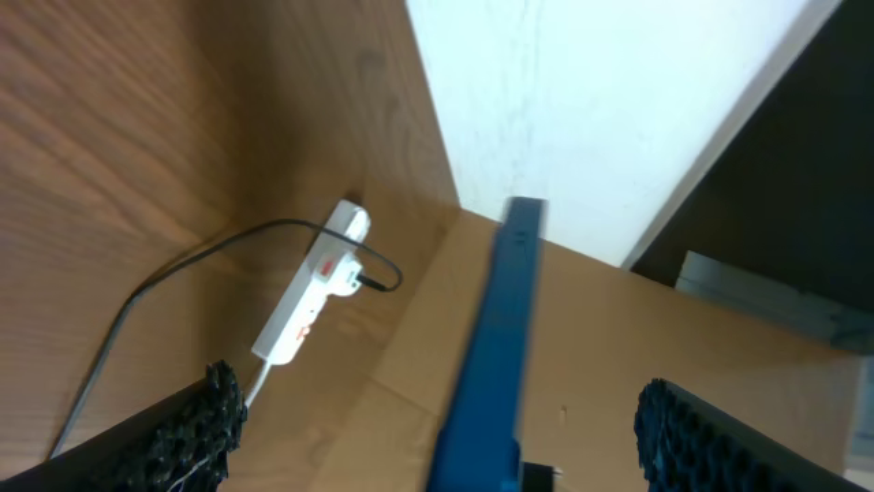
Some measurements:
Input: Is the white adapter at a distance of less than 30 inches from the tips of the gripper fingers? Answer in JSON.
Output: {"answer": true}
